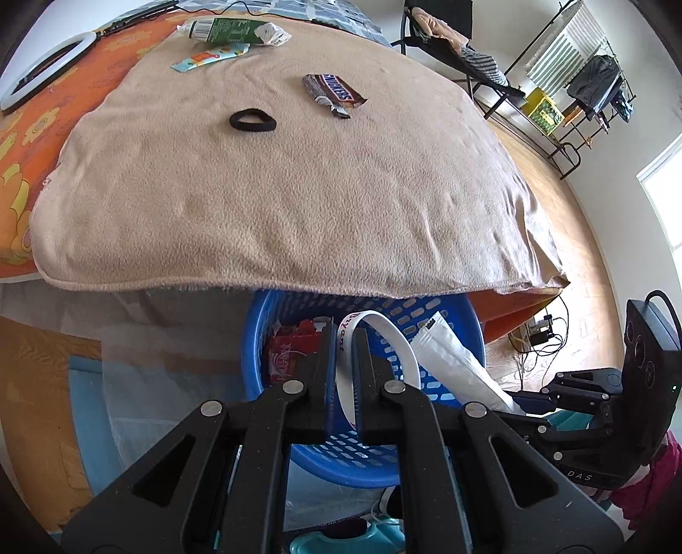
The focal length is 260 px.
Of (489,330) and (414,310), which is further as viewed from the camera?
(489,330)

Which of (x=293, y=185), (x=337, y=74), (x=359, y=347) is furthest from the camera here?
(x=337, y=74)

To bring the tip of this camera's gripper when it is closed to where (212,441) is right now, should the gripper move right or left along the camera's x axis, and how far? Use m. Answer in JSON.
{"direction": "left", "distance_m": 0.033}

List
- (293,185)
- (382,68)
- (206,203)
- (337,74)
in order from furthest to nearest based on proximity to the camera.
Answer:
1. (382,68)
2. (337,74)
3. (293,185)
4. (206,203)

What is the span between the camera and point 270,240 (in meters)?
0.157

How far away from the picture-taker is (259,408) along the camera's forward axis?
0.065 meters

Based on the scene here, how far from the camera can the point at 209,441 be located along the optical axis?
5.1cm

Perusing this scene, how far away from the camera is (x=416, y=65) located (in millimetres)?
437

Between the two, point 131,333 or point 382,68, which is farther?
point 382,68

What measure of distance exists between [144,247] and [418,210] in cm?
21.1

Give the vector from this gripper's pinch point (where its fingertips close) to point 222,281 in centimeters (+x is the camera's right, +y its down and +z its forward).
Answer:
(-6.6, -2.8, 0.3)

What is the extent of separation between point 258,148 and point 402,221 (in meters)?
0.129

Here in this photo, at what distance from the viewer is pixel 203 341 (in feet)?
1.250

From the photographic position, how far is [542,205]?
4.152ft

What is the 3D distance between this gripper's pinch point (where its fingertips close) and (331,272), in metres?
0.048

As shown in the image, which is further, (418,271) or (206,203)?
(418,271)

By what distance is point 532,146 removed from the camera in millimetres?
1807

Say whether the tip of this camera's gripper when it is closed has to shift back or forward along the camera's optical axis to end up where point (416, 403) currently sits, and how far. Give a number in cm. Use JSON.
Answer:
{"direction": "back", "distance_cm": 6.3}

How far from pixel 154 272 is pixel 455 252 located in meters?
0.232

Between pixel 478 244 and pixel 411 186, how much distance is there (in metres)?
0.090

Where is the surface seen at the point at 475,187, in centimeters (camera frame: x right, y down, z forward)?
(16.5, -10.1, 28.4)

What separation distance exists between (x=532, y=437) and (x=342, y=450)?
0.207m

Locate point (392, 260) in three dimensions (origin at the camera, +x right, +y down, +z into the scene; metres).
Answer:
(0.037, -0.007, 0.190)

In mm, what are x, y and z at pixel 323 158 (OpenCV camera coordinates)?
(-15, -90, 201)

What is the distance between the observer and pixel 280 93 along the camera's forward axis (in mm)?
219

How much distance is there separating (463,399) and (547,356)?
0.897 meters

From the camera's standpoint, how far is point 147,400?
296 millimetres
